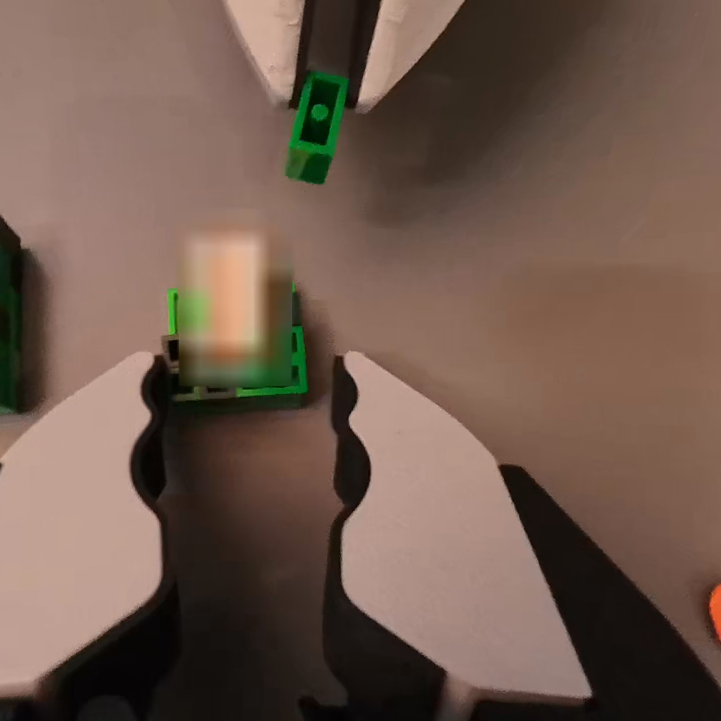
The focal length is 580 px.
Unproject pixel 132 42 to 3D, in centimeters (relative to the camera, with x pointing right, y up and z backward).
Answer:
(-7.0, 9.5, -17.1)

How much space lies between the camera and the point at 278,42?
0.334 feet

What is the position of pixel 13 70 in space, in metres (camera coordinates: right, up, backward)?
(-0.104, 0.086, -0.162)

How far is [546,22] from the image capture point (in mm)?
195

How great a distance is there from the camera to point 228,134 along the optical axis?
0.166 m

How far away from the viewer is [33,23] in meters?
0.168

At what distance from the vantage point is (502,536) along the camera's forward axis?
0.277 ft

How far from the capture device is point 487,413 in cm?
15.2

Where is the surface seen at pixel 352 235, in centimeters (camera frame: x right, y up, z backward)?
(-0.4, 3.3, -16.2)

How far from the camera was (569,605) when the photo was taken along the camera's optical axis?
0.076 meters

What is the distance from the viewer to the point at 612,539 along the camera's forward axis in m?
0.147

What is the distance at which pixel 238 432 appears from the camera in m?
0.139
